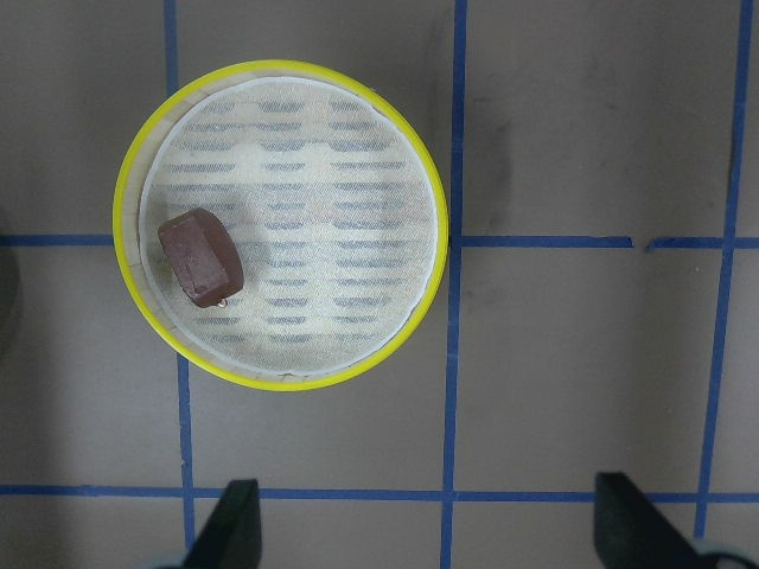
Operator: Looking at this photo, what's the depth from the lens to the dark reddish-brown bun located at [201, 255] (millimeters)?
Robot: approx. 357mm
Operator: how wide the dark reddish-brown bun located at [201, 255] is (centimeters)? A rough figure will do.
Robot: approx. 4cm
